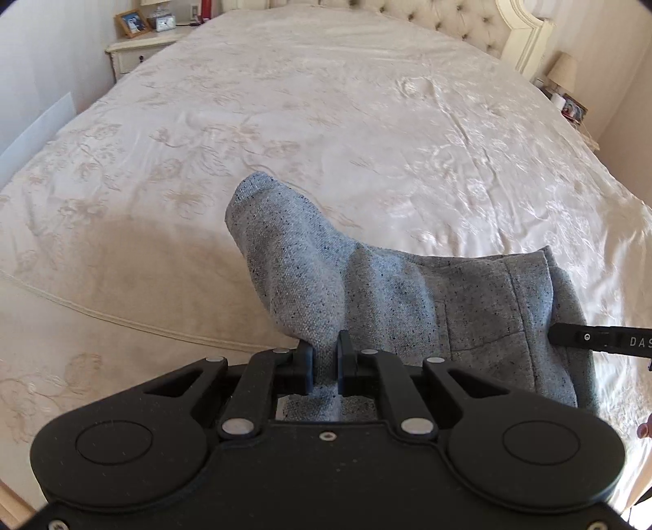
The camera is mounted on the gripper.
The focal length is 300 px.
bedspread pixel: <366, 122>
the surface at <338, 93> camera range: 622 millimetres.
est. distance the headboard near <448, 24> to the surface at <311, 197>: 1700 millimetres.
